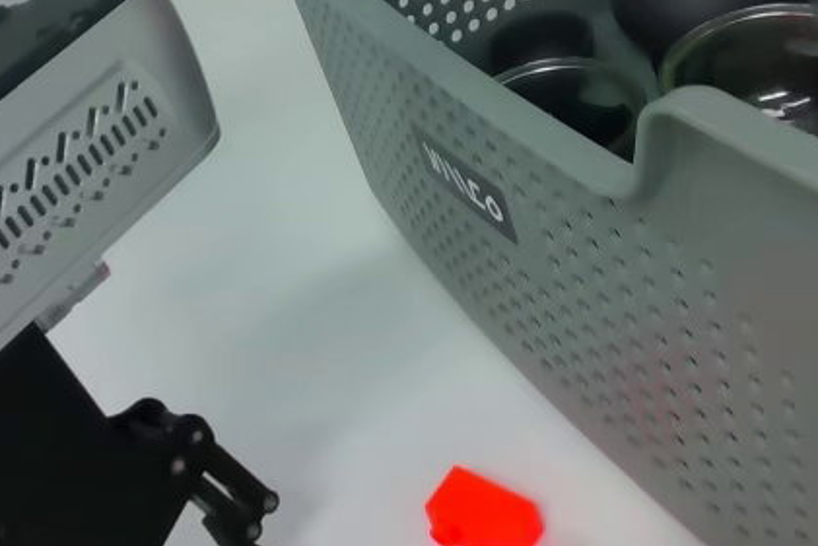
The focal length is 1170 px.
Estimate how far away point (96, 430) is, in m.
0.295
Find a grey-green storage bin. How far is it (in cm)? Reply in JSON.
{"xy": [690, 292], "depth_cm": 26.9}
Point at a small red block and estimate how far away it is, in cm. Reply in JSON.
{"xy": [475, 513], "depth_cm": 37.6}
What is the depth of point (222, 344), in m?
0.490
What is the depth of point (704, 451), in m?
0.313
